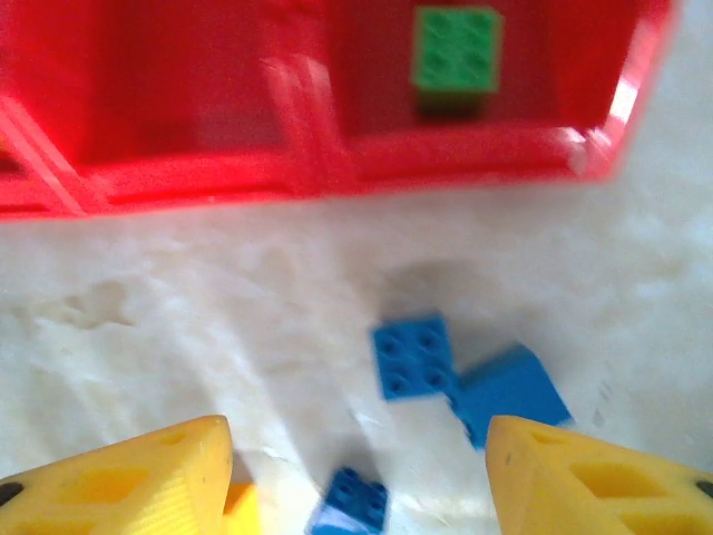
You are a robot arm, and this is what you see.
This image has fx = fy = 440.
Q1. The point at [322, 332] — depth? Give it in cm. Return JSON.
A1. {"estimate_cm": 22.8}

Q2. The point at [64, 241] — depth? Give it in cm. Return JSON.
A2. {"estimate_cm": 25.0}

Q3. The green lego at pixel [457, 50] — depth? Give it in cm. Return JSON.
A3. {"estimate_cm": 17.6}

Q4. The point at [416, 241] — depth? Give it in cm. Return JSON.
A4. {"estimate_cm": 22.1}

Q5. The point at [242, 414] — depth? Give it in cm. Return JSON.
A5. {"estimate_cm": 23.5}

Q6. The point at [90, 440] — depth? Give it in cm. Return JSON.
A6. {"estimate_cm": 24.9}

